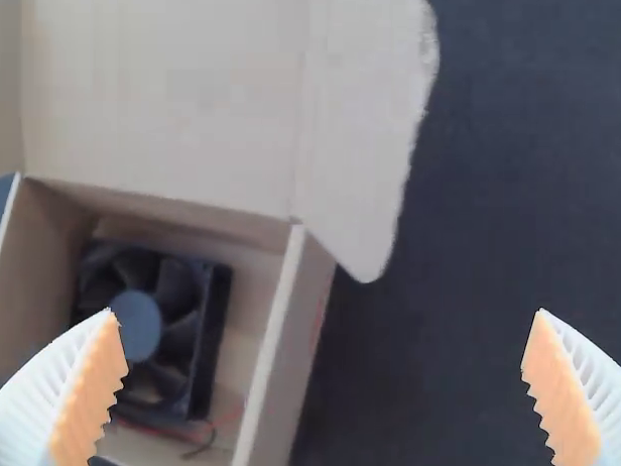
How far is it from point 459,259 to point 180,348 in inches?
6.43

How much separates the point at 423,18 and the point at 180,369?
23.8 centimetres

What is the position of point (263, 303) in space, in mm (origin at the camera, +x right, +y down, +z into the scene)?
(-27, 40, 316)

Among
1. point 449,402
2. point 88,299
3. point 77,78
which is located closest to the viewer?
point 77,78

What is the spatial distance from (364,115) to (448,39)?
0.204m

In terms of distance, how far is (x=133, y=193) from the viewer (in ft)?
0.819

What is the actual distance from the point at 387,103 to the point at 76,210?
238 mm

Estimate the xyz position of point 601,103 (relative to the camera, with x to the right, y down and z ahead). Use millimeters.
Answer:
(188, -85, 305)

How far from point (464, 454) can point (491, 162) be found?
0.169 metres

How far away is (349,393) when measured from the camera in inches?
11.69

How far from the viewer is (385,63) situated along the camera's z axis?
0.153 metres

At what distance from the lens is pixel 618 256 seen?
282 mm

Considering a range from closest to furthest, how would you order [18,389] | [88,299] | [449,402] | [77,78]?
[18,389], [77,78], [449,402], [88,299]

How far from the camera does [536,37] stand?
32.3 centimetres

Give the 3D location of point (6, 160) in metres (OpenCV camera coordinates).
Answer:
(-0.160, -0.039, 0.248)

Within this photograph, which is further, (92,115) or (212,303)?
(212,303)

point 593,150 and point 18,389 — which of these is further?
point 593,150

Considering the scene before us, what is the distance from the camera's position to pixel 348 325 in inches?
12.05

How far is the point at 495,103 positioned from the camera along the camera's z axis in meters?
0.319

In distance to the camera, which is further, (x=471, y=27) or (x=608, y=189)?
(x=471, y=27)

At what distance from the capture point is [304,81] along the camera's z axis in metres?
0.210

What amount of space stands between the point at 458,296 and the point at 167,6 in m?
0.212

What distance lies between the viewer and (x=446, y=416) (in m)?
0.283
